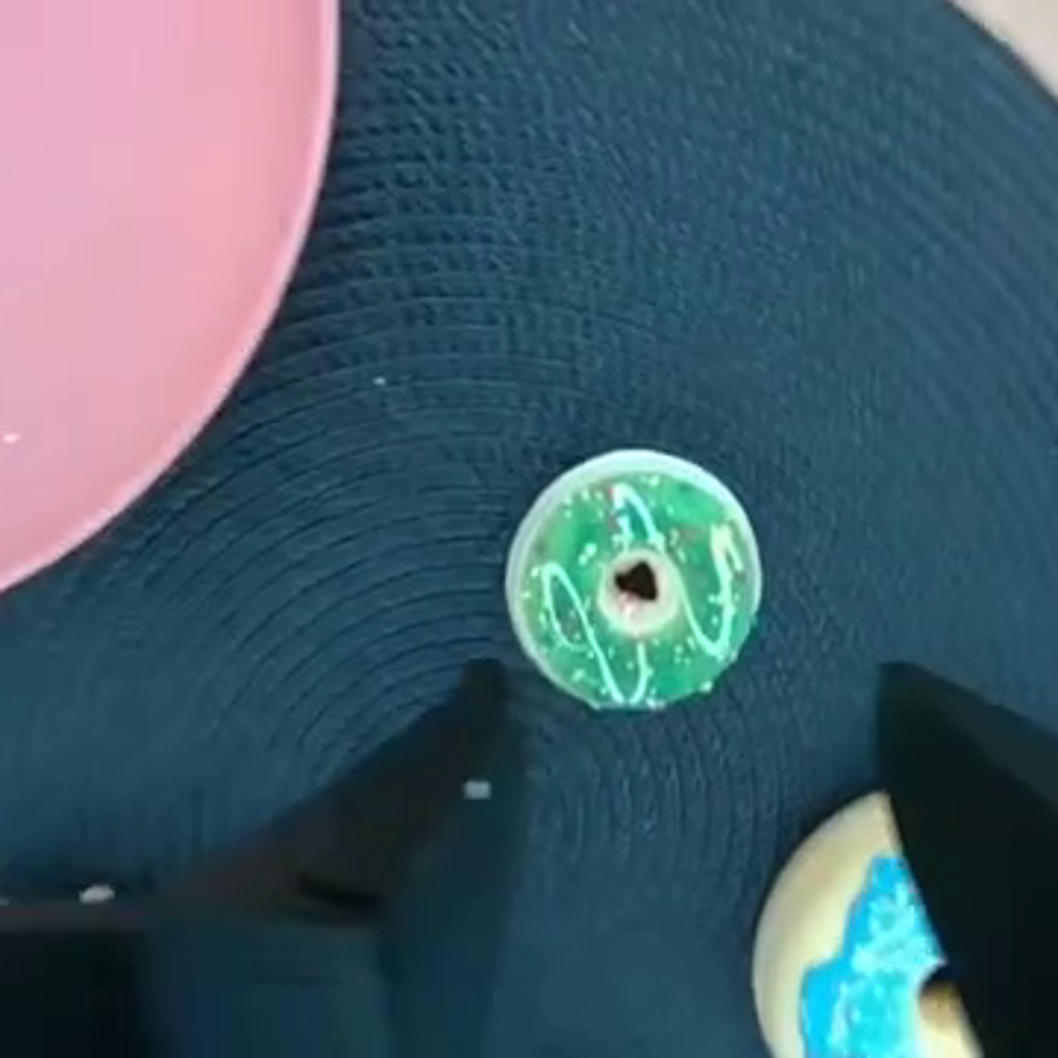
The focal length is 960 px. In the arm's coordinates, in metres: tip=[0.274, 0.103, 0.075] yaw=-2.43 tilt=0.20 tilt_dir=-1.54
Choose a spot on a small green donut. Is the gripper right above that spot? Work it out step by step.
Small green donut: pixel (633, 589)
Going straight down, the gripper lands at: (613, 557)
Error right in the picture ≈ 0.003 m
Error up in the picture ≈ -0.007 m
Picture right, in the arm's axes = (cos(yaw), sin(yaw)) = (cos(-2.43), sin(-2.43)) = (-0.757, -0.653)
Picture up, in the arm's axes = (-sin(yaw), cos(yaw)) = (0.653, -0.757)
Move = error right × picture right + error up × picture up = 0.003 × (-0.757, -0.653) + (-0.007) × (0.653, -0.757) = (-0.007, 0.003) m
New position = tip + move = (0.274, 0.103) + (-0.007, 0.003) = (0.267, 0.106) m
Length of the move = √((-0.007)² + 0.003²) = 0.008 m
Lined up (within 0.02 m)? 0.008 < 0.02, so yes
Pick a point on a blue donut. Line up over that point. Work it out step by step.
Blue donut: pixel (862, 947)
Going straight down, the gripper lands at: (613, 557)
Error right in the picture ≈ 0.048 m
Error up in the picture ≈ -0.079 m
Picture right, in the arm's axes = (cos(yaw), sin(yaw)) = (cos(-2.43), sin(-2.43)) = (-0.757, -0.653)
Picture up, in the arm's axes = (-sin(yaw), cos(yaw)) = (0.653, -0.757)
Move = error right × picture right + error up × picture up = 0.048 × (-0.757, -0.653) + (-0.079) × (0.653, -0.757) = (-0.088, 0.028) m
New position = tip + move = (0.274, 0.103) + (-0.088, 0.028) = (0.186, 0.131) m
Length of the move = √((-0.088)² + 0.028²) = 0.092 m
Lined up to begin with (within 0.02 m)? 0.092 ≥ 0.02, so no
